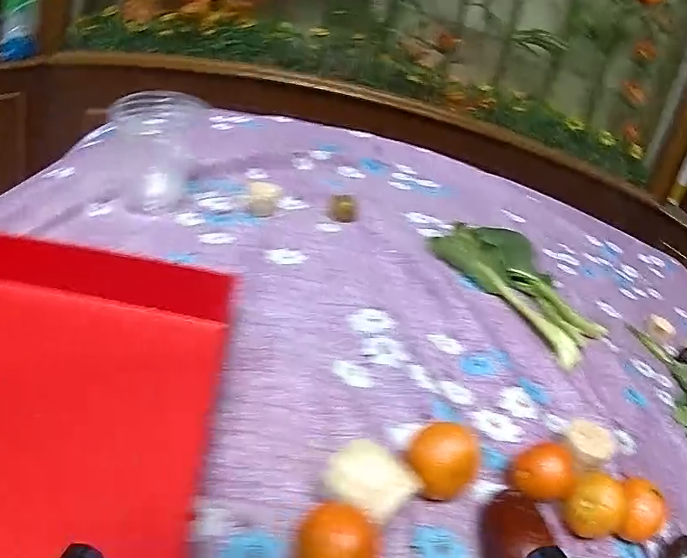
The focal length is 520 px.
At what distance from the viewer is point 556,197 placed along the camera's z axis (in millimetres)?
1387

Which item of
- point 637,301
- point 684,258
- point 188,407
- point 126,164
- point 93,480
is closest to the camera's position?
point 93,480

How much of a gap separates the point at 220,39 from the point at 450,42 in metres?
0.60

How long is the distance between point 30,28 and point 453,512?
4.937 feet

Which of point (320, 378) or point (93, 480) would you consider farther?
point (320, 378)

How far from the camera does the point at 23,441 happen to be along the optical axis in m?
0.18

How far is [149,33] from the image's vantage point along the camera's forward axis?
3.968 ft

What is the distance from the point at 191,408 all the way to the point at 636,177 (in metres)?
1.56

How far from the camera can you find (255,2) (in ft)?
3.94

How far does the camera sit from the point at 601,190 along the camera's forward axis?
53.73 inches

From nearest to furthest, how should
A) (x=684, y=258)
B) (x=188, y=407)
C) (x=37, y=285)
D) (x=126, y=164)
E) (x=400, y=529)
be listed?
(x=400, y=529) < (x=188, y=407) < (x=37, y=285) < (x=126, y=164) < (x=684, y=258)

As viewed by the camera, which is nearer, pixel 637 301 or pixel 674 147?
pixel 637 301

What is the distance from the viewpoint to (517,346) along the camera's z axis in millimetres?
353

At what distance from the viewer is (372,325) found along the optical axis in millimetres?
323

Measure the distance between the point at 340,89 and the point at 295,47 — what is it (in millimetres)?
180

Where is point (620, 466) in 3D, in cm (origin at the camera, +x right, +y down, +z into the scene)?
(17.4, 10.6, 27.1)

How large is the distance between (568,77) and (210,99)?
98.6 cm

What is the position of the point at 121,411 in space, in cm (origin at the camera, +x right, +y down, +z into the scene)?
(-10.0, 5.6, 21.1)

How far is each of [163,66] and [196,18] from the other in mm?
162

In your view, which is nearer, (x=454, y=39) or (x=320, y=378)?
(x=320, y=378)

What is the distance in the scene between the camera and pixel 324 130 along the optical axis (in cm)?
68.5

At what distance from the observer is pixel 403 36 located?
1279 mm

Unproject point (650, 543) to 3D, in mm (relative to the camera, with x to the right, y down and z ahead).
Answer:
(176, 135, 223)
